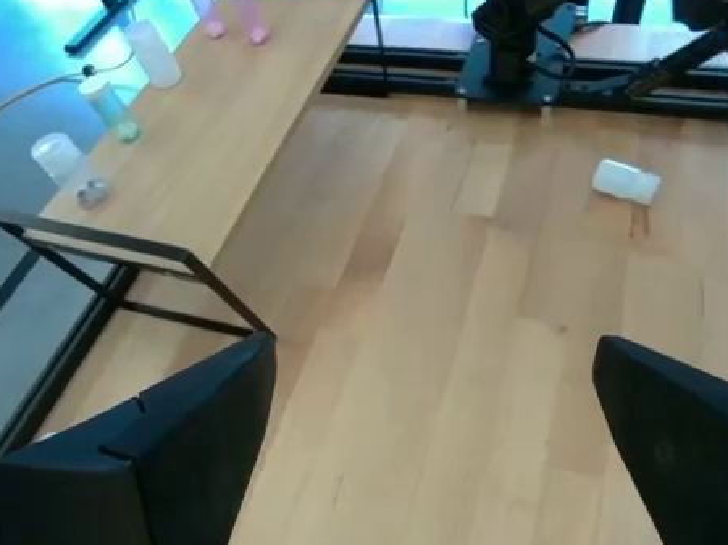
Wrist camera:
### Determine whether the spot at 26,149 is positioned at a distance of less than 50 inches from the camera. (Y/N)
N

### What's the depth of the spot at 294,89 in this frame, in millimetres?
520 millimetres

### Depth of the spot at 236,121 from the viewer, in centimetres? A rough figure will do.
51 centimetres

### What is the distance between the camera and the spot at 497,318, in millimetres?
504 millimetres

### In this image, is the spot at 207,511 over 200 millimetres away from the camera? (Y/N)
N

